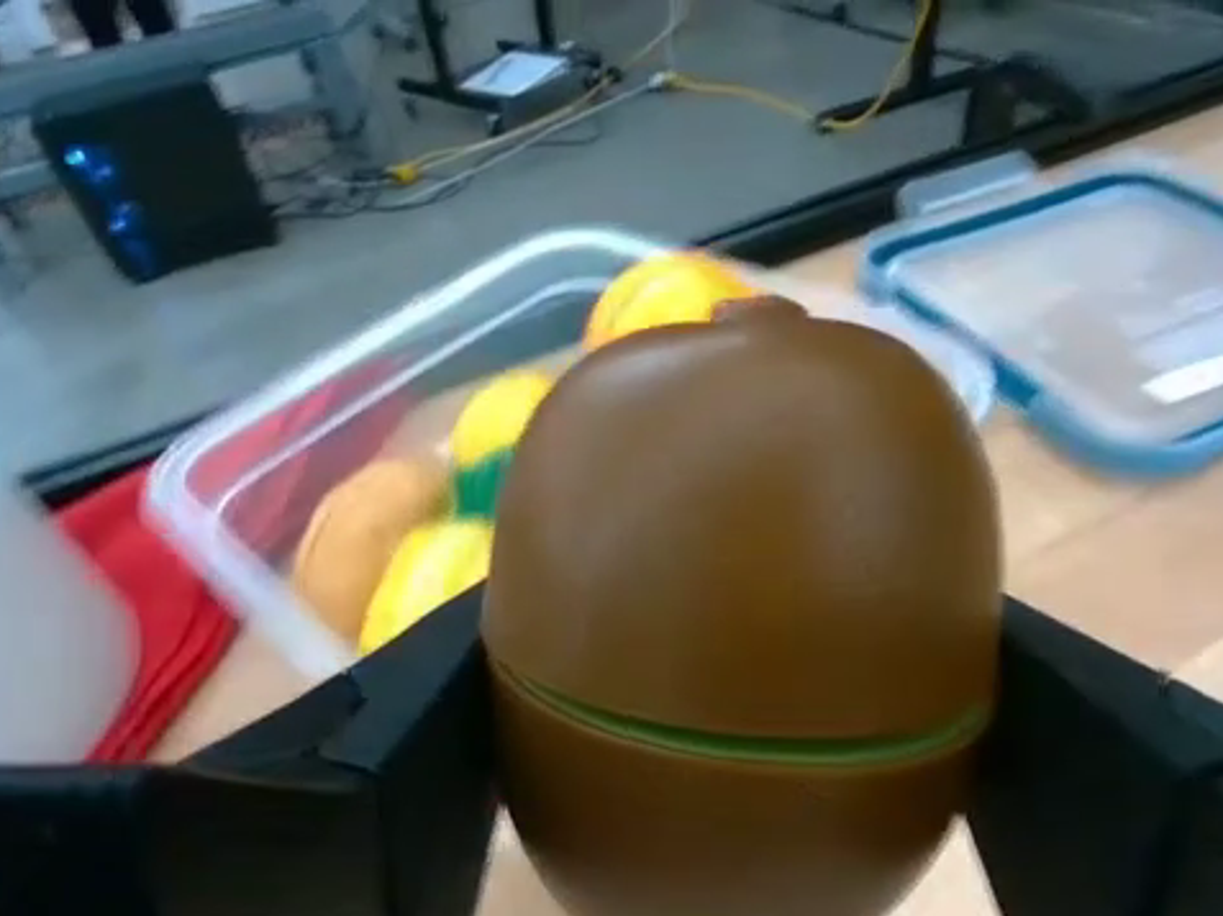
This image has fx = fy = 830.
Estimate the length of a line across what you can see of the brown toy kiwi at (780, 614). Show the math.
Real span ≈ 4.5 cm
Endpoints: (485, 614), (996, 614)
Apparent span = 996 - 485 = 511 px
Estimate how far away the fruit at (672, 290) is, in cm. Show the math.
Real span ≈ 4.3 cm
Endpoints: (593, 310), (737, 274)
Apparent span = √((737 - 593)² + (310 - 274)²) = 148 px
Distance from the camera = focal length × real span / apparent span = 830 × 4.3 / 148 = 24.1 cm
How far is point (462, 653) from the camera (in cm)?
8.1
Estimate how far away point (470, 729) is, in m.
0.083
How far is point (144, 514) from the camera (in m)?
0.295
